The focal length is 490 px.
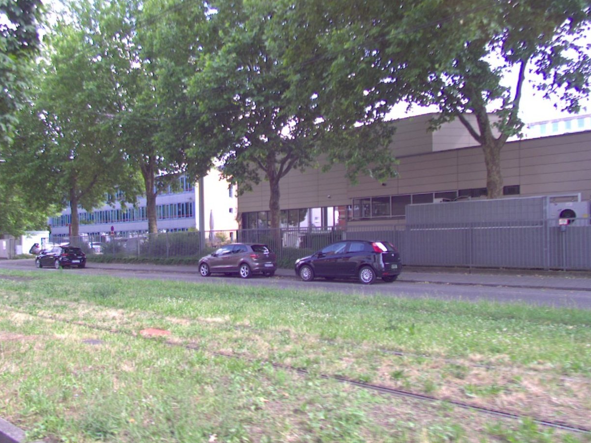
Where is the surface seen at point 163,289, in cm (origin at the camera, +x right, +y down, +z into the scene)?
(-402, 200, 1443)

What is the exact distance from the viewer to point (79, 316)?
9248 millimetres

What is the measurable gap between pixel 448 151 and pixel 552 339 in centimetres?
1677

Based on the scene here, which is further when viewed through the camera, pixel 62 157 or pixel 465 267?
pixel 62 157

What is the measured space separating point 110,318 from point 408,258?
1407 centimetres

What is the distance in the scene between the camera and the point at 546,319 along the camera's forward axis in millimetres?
8650

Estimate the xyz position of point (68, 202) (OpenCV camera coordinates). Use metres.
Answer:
(-21.52, -1.73, 44.44)

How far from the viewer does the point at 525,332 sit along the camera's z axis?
7.48 metres

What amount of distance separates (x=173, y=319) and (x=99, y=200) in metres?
37.8

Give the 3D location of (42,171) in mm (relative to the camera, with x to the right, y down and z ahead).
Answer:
(-19418, -3787, 36010)

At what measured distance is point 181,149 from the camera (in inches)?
1023

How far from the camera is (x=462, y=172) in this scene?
22.2m

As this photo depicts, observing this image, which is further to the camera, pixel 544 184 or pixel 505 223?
pixel 544 184

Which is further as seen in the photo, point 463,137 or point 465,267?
point 463,137

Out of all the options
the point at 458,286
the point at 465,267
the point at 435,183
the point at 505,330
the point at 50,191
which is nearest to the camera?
the point at 505,330

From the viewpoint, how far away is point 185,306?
32.1 ft

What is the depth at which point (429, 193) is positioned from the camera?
2334 centimetres

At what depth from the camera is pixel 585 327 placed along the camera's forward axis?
7.91 metres

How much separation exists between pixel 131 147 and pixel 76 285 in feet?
61.2

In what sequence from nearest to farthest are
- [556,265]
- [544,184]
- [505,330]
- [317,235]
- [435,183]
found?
[505,330]
[556,265]
[544,184]
[435,183]
[317,235]

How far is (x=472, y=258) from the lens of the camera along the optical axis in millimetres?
18895

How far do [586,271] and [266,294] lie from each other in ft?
36.3

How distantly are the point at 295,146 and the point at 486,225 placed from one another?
8722 millimetres
